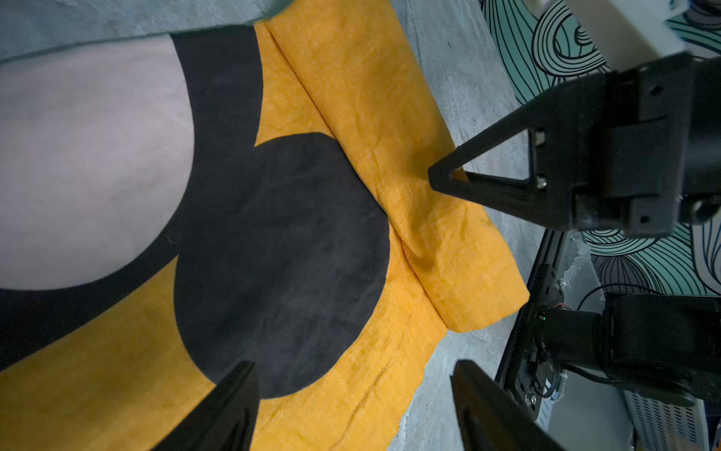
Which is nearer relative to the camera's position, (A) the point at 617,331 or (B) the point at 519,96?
(A) the point at 617,331

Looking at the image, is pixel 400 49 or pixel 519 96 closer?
pixel 400 49

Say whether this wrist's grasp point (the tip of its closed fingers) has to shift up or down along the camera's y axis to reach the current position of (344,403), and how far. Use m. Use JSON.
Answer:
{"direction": "down", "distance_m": 0.061}

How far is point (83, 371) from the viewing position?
10.6 centimetres

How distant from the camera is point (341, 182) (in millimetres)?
192

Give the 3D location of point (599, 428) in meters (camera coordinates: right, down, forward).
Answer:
(0.428, 0.331, 0.442)

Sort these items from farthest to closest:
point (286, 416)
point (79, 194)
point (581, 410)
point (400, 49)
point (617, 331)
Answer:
point (581, 410) → point (617, 331) → point (400, 49) → point (286, 416) → point (79, 194)

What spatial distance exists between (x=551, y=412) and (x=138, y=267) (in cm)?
48.1

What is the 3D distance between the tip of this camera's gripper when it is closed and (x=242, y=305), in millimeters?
81

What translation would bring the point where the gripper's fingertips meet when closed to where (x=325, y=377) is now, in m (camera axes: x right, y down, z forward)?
(-0.021, 0.042, 0.069)

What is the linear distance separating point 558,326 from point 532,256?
98mm

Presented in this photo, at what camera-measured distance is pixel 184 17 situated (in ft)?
0.498

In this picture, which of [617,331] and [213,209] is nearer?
[213,209]

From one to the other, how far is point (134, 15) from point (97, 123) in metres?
0.065

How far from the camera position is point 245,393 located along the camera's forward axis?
0.083m

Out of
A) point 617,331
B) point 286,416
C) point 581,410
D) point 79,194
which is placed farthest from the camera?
point 581,410

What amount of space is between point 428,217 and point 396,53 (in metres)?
0.116

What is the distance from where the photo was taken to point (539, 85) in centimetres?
43.9

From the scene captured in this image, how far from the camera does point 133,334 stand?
0.116 metres

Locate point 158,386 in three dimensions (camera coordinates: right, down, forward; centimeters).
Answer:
(-9.4, 7.0, 11.9)

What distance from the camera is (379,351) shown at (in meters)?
0.192

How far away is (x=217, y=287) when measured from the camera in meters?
0.137

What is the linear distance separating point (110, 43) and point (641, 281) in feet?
2.676

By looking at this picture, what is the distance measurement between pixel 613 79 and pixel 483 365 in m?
0.258

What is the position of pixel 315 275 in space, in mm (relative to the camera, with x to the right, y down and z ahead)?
(-28, 31, 170)

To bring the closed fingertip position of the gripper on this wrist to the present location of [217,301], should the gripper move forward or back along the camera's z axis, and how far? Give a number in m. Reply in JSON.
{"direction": "forward", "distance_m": 0.041}

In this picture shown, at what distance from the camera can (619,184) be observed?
0.364 feet
